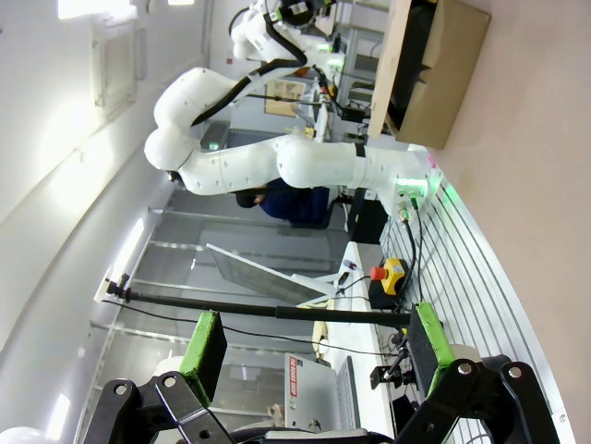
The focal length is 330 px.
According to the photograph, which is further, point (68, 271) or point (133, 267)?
point (133, 267)

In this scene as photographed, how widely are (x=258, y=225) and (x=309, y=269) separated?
91.5 centimetres

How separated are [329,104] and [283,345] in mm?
2107

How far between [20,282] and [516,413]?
227.3cm

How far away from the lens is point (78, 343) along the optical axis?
2218 millimetres

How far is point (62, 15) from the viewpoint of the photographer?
56.21 inches

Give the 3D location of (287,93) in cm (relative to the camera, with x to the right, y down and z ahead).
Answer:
(-6.7, -119.7, 281.2)

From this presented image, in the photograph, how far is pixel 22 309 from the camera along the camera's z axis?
5.025ft

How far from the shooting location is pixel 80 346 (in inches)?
88.96

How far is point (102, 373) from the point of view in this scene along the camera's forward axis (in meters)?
2.390

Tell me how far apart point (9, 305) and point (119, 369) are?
131.5cm

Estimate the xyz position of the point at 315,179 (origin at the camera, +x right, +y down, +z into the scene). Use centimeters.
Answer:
(4.8, -11.8, 79.1)

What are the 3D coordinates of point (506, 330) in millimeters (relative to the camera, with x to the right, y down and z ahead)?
(354, 169, 468)

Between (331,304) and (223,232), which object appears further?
(223,232)

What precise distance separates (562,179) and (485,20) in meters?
0.264

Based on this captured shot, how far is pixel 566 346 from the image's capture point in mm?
219

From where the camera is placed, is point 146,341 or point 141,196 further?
point 141,196

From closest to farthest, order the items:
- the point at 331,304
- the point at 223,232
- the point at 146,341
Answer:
the point at 331,304 < the point at 146,341 < the point at 223,232

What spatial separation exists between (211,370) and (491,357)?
0.527 m

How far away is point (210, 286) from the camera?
3.418 metres

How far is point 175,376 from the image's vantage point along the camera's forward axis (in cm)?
9.6

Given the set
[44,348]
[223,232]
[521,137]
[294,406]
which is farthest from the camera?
[223,232]

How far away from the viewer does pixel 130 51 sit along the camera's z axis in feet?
8.171
